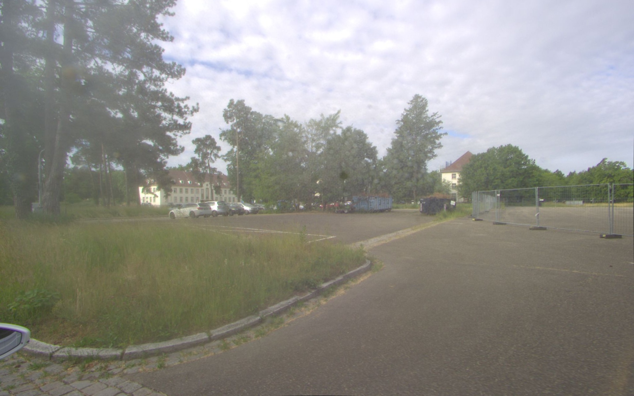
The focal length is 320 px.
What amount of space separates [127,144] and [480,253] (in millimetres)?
21092

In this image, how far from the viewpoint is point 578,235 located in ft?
44.1

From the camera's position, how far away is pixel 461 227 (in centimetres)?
1765

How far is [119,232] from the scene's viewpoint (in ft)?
25.4

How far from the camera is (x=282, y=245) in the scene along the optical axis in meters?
7.56

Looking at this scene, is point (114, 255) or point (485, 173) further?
point (485, 173)

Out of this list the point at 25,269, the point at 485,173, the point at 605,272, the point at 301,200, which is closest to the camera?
the point at 25,269

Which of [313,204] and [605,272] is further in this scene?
[313,204]

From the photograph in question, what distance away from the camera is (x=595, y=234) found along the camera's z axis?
1351 cm

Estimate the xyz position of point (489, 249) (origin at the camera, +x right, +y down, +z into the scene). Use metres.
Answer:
(5.28, 1.36, 9.95)

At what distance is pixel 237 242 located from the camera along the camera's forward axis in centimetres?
704

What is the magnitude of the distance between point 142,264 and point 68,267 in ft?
4.43

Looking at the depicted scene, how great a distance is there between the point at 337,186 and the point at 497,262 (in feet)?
92.7

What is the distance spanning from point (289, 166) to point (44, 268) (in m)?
34.5

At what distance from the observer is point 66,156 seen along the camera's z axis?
18234 millimetres

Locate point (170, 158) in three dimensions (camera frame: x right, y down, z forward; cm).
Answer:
(-1057, -315, 2334)

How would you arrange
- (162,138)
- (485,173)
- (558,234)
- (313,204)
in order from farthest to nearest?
(485,173), (313,204), (162,138), (558,234)

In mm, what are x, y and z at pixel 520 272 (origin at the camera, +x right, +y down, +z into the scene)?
(4273, 1381, 6810)

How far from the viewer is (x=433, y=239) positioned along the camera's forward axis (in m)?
12.7

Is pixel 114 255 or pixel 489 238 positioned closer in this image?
pixel 114 255

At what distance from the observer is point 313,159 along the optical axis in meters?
32.7

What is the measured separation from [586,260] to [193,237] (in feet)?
30.9

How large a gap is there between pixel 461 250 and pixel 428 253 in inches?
49.2
